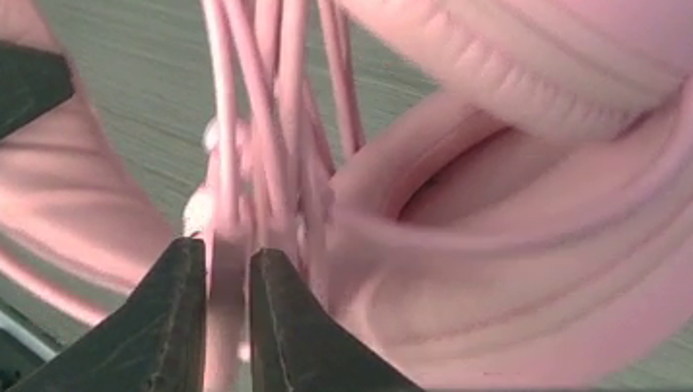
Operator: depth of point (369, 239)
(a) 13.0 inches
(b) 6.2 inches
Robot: (b)
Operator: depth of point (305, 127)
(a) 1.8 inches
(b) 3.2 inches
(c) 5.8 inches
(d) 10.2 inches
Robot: (c)
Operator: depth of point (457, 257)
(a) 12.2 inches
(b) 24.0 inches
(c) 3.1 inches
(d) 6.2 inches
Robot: (d)
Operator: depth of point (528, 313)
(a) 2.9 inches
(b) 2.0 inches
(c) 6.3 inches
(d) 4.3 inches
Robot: (c)
